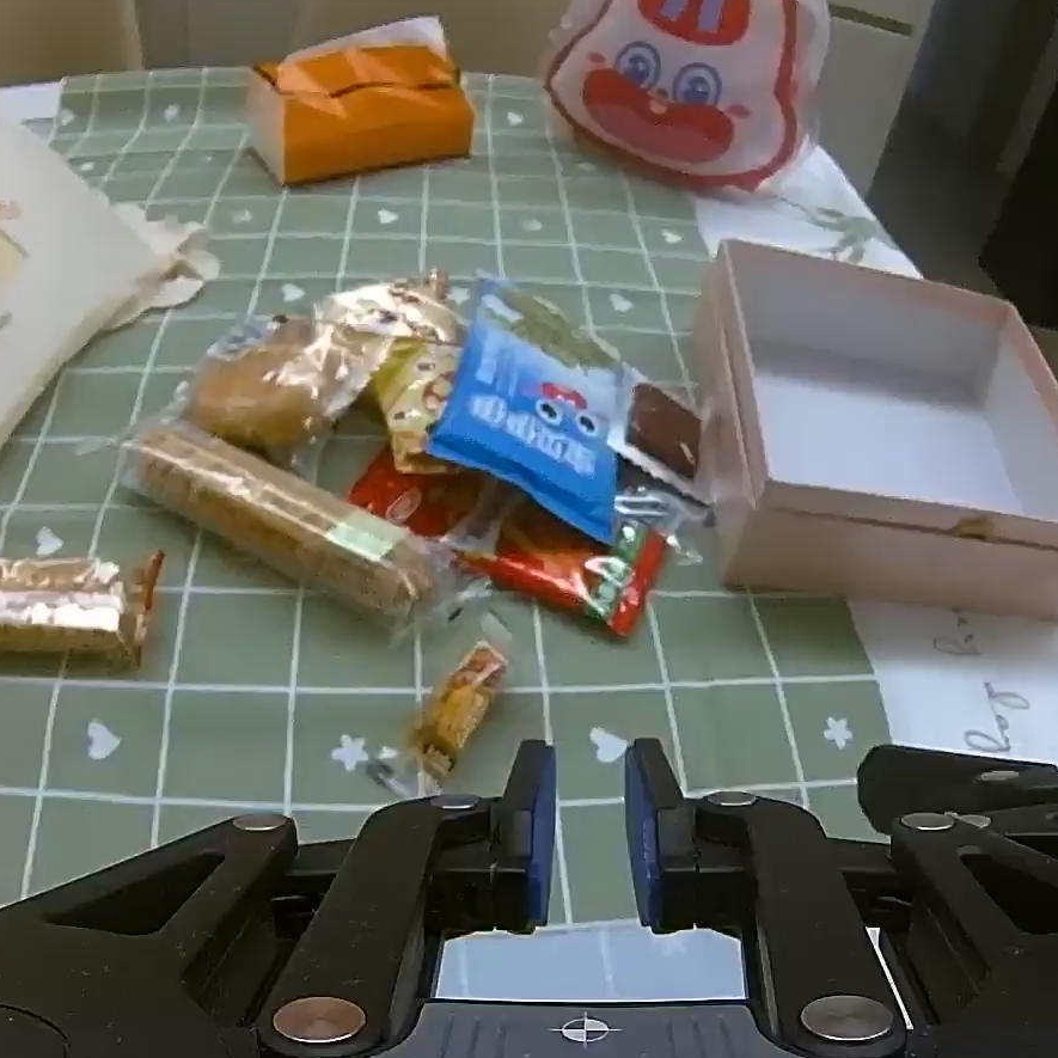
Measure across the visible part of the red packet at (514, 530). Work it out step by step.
True size ≈ 14.0 cm
Endpoints: (367, 468), (649, 588)
Size in the image = √((649 − 367)² + (588 − 468)²) = 306 px
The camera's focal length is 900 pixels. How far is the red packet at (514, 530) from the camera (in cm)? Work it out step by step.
Distance from the camera = focal length × true size ÷ size in the image = 900 × 14.0 ÷ 306 = 41.2 cm
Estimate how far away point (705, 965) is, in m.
0.289
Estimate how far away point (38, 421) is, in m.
0.400
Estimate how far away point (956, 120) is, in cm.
283.5
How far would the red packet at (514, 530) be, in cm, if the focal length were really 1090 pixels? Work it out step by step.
Distance from the camera = focal length × true size ÷ size in the image = 1090 × 14.0 ÷ 306 = 49.9 cm
